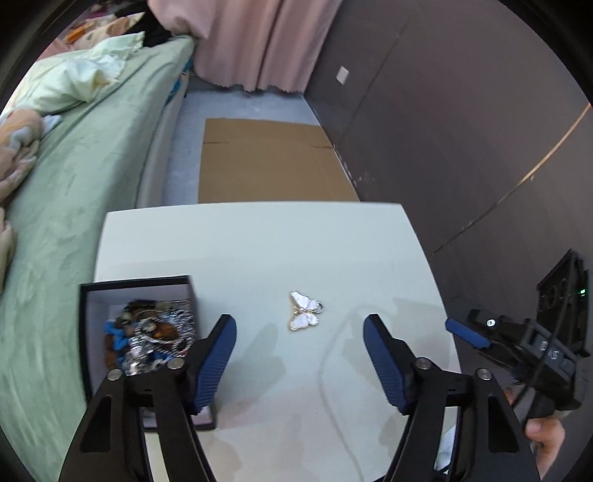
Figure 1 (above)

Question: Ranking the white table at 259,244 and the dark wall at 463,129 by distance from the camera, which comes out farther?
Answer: the dark wall

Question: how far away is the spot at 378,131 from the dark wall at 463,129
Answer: 15.8 inches

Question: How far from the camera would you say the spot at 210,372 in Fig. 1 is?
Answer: 3.0 inches

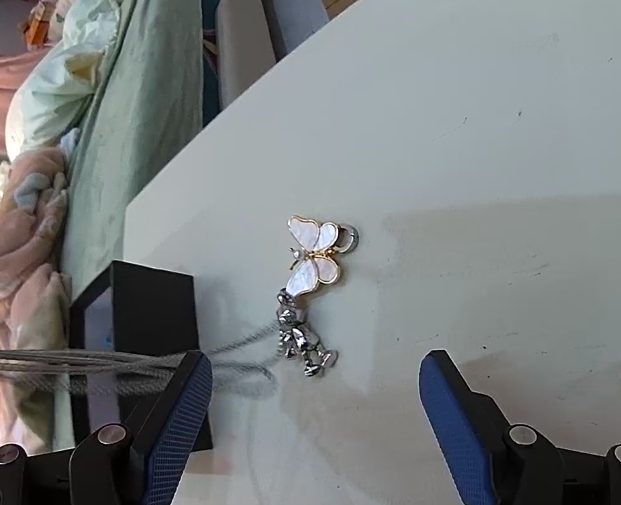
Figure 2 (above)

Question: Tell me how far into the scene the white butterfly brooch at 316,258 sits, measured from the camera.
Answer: 6.9 inches

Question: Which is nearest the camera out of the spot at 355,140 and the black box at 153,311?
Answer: the spot at 355,140

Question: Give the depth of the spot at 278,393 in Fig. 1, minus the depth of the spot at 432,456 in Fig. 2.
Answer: 2.4 inches

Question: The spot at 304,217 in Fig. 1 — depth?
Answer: 11.1 inches

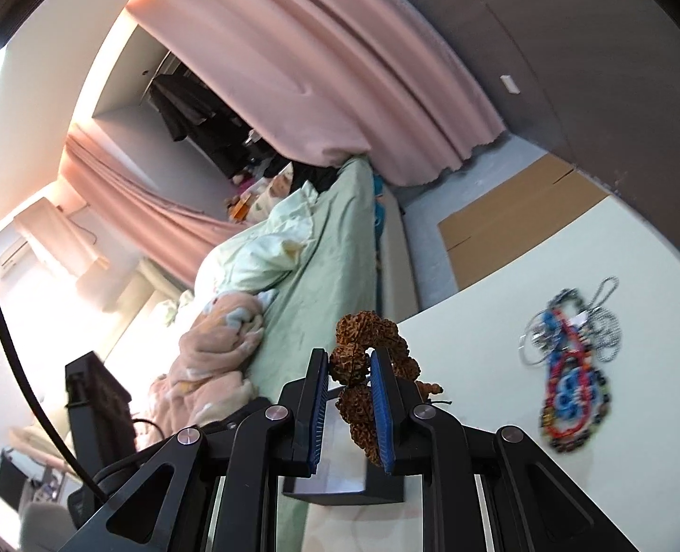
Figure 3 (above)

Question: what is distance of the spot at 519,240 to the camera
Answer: 33.7 inches

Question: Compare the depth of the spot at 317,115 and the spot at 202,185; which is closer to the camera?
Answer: the spot at 317,115

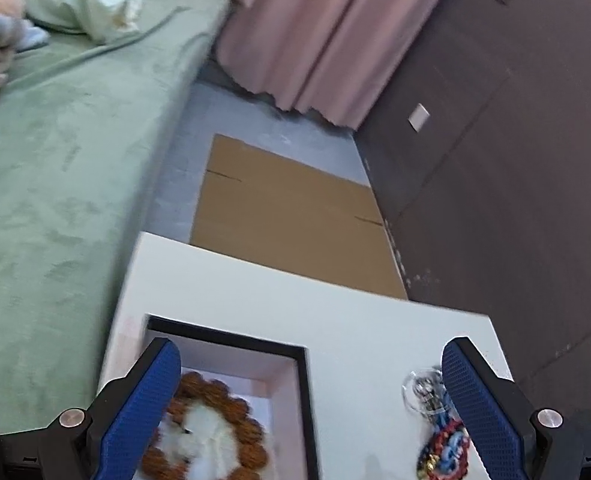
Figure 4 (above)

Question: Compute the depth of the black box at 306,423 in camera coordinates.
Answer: 7.8 inches

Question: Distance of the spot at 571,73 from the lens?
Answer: 26.9 inches

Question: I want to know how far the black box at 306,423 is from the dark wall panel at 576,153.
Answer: 33.5 inches

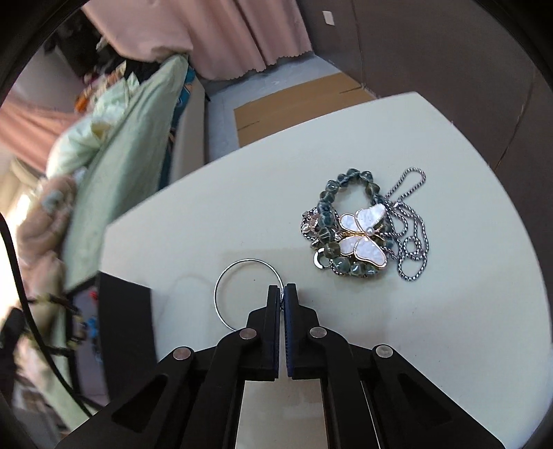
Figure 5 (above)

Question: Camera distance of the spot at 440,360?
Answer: 3.4 inches

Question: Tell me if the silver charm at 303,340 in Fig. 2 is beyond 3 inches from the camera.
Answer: yes

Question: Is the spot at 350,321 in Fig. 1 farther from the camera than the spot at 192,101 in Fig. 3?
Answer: no

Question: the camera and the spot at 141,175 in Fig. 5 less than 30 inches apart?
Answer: yes

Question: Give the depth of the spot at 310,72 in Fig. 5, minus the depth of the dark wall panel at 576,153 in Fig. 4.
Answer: 13.2 inches

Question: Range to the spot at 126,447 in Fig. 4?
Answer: 2.8 inches

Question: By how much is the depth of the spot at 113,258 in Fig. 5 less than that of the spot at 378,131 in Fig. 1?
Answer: 22.8 inches

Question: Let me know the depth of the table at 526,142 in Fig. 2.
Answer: 4.8 inches

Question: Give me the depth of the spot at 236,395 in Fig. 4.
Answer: 9.6 inches

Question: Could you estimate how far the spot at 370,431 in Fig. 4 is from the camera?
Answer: 10.6 inches

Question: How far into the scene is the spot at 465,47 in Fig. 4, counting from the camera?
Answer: 43.5 inches

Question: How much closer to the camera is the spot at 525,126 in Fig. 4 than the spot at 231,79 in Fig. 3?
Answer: 14.8 inches

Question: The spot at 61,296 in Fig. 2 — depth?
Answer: 17.3 inches

